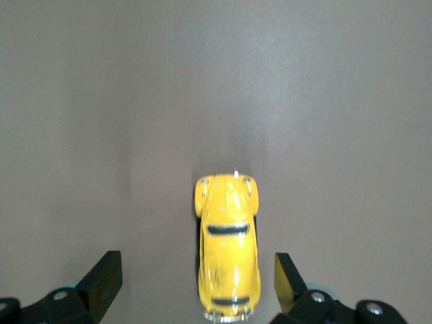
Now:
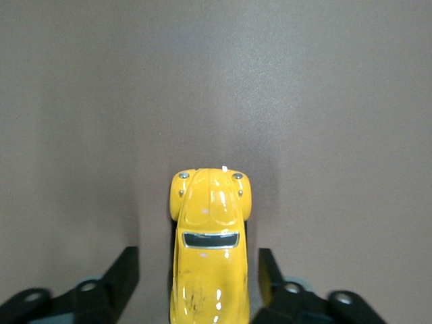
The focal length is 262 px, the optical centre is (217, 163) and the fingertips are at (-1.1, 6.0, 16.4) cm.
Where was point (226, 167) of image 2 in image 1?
[237, 172]
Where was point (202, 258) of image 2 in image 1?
[221, 244]
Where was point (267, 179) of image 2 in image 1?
[271, 182]
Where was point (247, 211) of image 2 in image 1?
[255, 207]
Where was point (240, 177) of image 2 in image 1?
[249, 180]
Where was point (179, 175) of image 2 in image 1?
[201, 181]
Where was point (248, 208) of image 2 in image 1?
[256, 205]
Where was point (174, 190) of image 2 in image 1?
[198, 193]
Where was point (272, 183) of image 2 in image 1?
[275, 185]
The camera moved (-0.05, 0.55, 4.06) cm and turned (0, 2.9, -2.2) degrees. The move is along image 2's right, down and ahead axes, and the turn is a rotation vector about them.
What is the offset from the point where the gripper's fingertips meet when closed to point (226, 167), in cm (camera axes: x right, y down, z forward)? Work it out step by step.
Match in image 1: (237, 172)
Lens distortion: small
Corrected for the turn = (237, 172) rotated by (0, -2.9, 2.2) degrees = (223, 172)
Shift in y = 172 - 167 = 5 px, too small to triangulate
Depth by eye ≈ 16.3 cm
Right of the camera = (x - centre x) × depth / focal length = (226 - 217) × 16.3 / 262 = 0.6 cm
Down from the camera = (y - centre y) × depth / focal length = (167 - 163) × 16.3 / 262 = 0.2 cm
Offset = (right, down, depth) - fingertips = (0.6, 0.2, 16.3) - (-1.1, 6.0, 16.4) = (1.7, -5.8, -0.1) cm
Between the fingers? no
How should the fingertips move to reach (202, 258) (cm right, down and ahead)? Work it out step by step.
Match in image 1: (221, 244)
Lens distortion: small
Corrected for the turn = (221, 244) rotated by (0, -2.9, 2.2) degrees = (205, 244)
Shift in y = 244 - 258 = -14 px
Pixels from centre = 244 - 163 = 81 px
Depth = (focal length × move down - pixels from centre × move ahead) / shift = (262 × 0.55 - 81 × 4.06) / (-14) = (144.1 - 328.86) / (-14) = -184.76 / (-14) = 13.2 cm
Right of the camera = (x - centre x) × depth / focal length = (202 - 217) × 13.2 / 262 = -0.8 cm
Down from the camera = (y - centre y) × depth / focal length = (258 - 163) × 13.2 / 262 = 4.8 cm
Offset = (right, down, depth) - fingertips = (-0.8, 4.8, 13.2) - (-1.1, 6.0, 16.4) = (0.3, -1.2, -3.2) cm
Between the fingers? maybe
